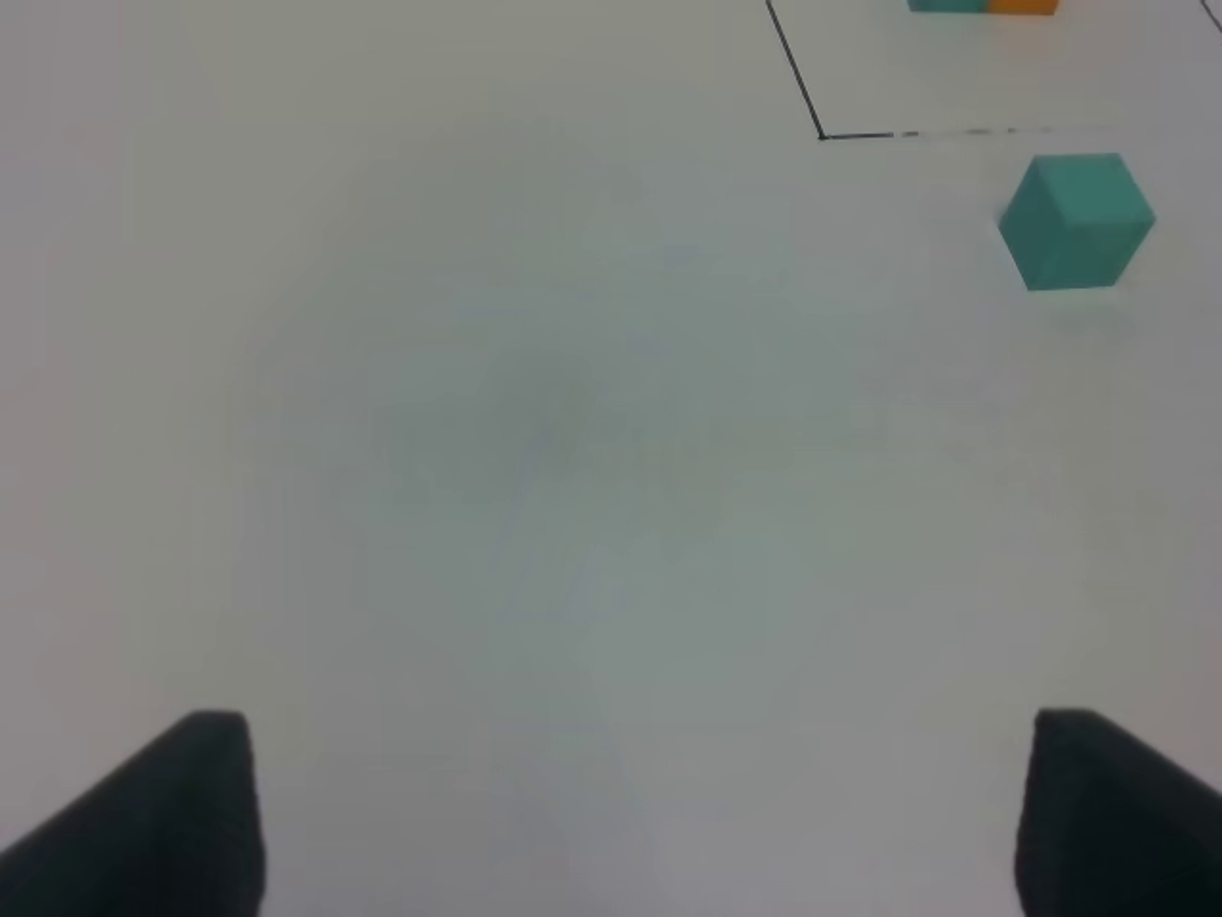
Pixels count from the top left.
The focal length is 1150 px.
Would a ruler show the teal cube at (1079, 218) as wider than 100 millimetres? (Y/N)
N

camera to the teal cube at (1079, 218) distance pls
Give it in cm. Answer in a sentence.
In camera coordinates, the teal cube at (1079, 218) has a depth of 46.8 centimetres.

